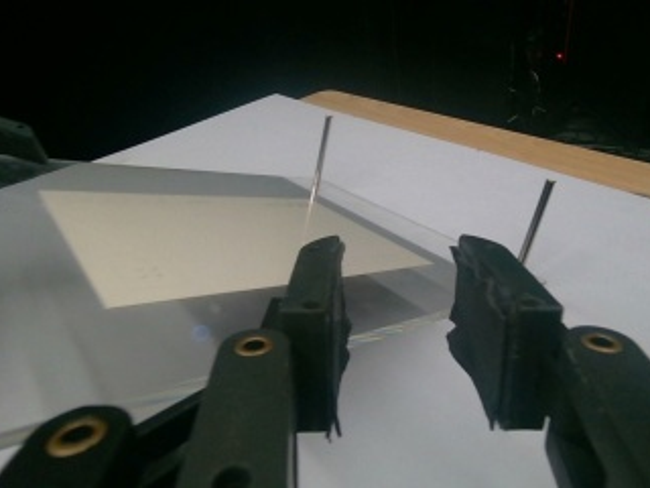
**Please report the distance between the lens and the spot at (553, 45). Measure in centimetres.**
~175.8 cm

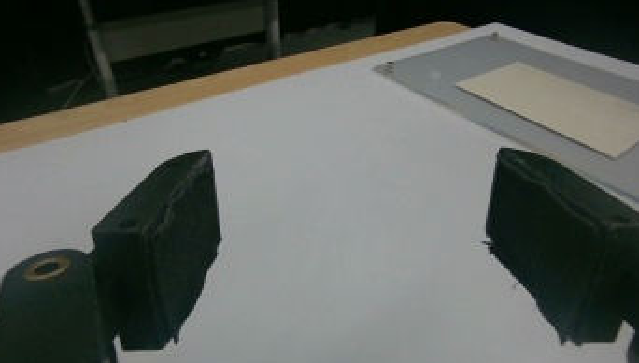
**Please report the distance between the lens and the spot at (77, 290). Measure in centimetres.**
~6.4 cm

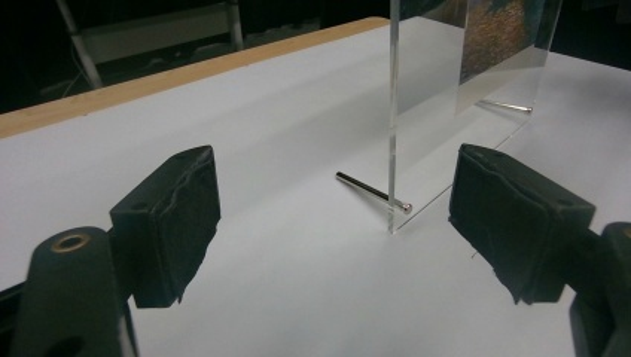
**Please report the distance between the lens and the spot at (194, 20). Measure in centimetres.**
~168.9 cm

